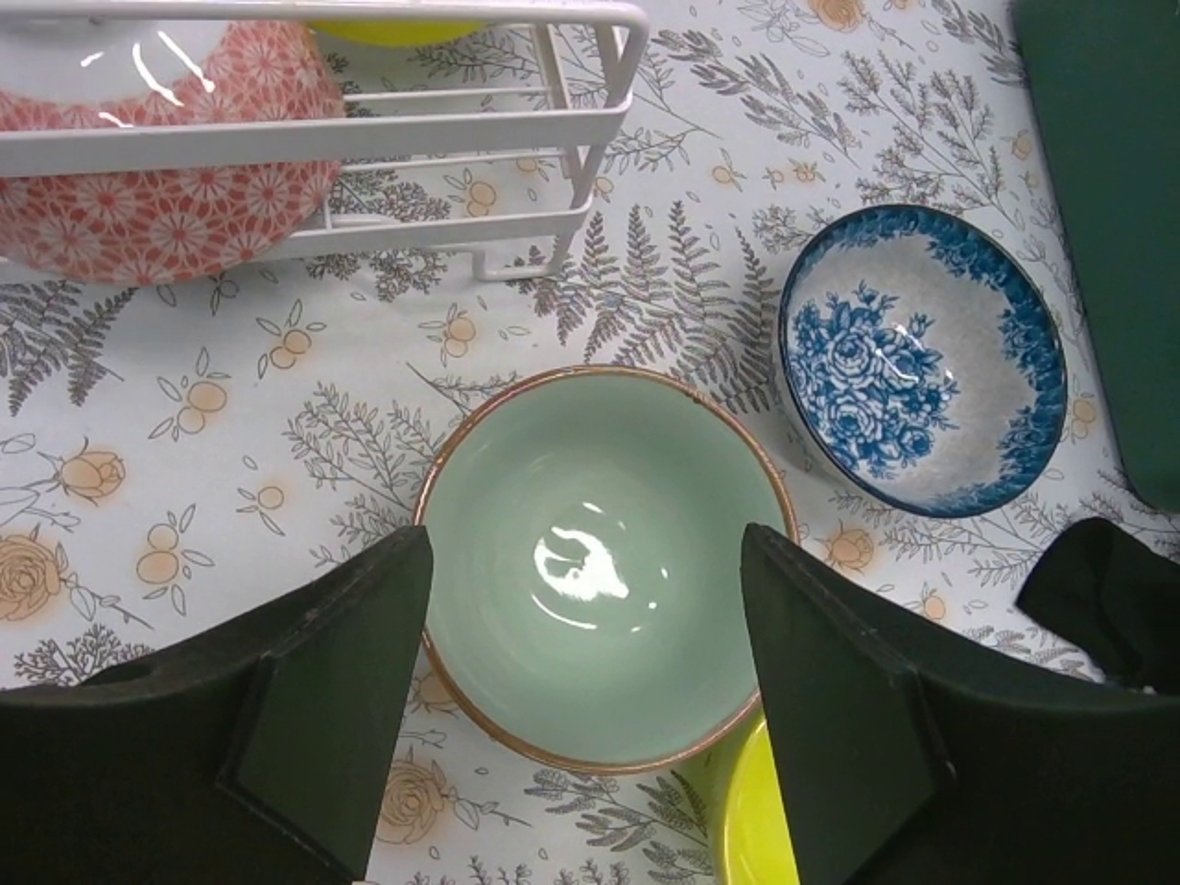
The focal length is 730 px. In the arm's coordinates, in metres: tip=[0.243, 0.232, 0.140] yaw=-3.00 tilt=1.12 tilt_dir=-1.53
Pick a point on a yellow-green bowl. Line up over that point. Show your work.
Yellow-green bowl: at (756, 837)
Spot straight below the gripper: (524, 578)
Offset right in the image ≈ 0.081 m
Offset up in the image ≈ -0.086 m
Image right, in the arm's axes = (cos(yaw), sin(yaw)) = (cos(-3.00), sin(-3.00)) = (-0.990, -0.141)
Image up, in the arm's axes = (-sin(yaw), cos(yaw)) = (0.141, -0.990)
Move = offset right × image right + offset up × image up = 0.081 × (-0.990, -0.141) + (-0.086) × (0.141, -0.990) = (-0.092, 0.074) m
New position = tip + move = (0.243, 0.232) + (-0.092, 0.074) = (0.151, 0.306) m
Distance to move = √((-0.092)² + 0.074²) = 0.118 m
Lined up to begin with (within 0.02 m)? 0.118 ≥ 0.02, so no
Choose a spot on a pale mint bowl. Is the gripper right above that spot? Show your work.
Pale mint bowl: at (587, 506)
Spot straight below the gripper: (524, 578)
Offset right in the image ≈ 0.022 m
Offset up in the image ≈ 0.025 m
Image right, in the arm's axes = (cos(yaw), sin(yaw)) = (cos(-3.00), sin(-3.00)) = (-0.990, -0.141)
Image up, in the arm's axes = (-sin(yaw), cos(yaw)) = (0.141, -0.990)
Move = offset right × image right + offset up × image up = 0.022 × (-0.990, -0.141) + 0.025 × (0.141, -0.990) = (-0.018, -0.028) m
New position = tip + move = (0.243, 0.232) + (-0.018, -0.028) = (0.225, 0.204) m
Distance to move = √((-0.018)² + (-0.028)²) = 0.033 m
Lined up (within 0.02 m)? 0.033 ≥ 0.02, so no
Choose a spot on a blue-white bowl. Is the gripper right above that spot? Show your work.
Blue-white bowl: at (919, 345)
Spot straight below the gripper: (524, 578)
Offset right in the image ≈ 0.167 m
Offset up in the image ≈ 0.100 m
Image right, in the arm's axes = (cos(yaw), sin(yaw)) = (cos(-3.00), sin(-3.00)) = (-0.990, -0.141)
Image up, in the arm's axes = (-sin(yaw), cos(yaw)) = (0.141, -0.990)
Move = offset right × image right + offset up × image up = 0.167 × (-0.990, -0.141) + 0.100 × (0.141, -0.990) = (-0.151, -0.123) m
New position = tip + move = (0.243, 0.232) + (-0.151, -0.123) = (0.092, 0.109) m
Distance to move = √((-0.151)² + (-0.123)²) = 0.195 m
Lined up (within 0.02 m)? 0.195 ≥ 0.02, so no
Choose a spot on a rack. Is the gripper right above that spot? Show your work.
Rack: at (428, 133)
Spot straight below the gripper: (524, 578)
Offset right in the image ≈ -0.038 m
Offset up in the image ≈ 0.104 m
Image right, in the arm's axes = (cos(yaw), sin(yaw)) = (cos(-3.00), sin(-3.00)) = (-0.990, -0.141)
Image up, in the arm's axes = (-sin(yaw), cos(yaw)) = (0.141, -0.990)
Move = offset right × image right + offset up × image up = -0.038 × (-0.990, -0.141) + 0.104 × (0.141, -0.990) = (0.052, -0.098) m
New position = tip + move = (0.243, 0.232) + (0.052, -0.098) = (0.295, 0.134) m
Distance to move = √(0.052² + (-0.098)²) = 0.111 m
Lined up (within 0.02 m)? 0.111 ≥ 0.02, so no
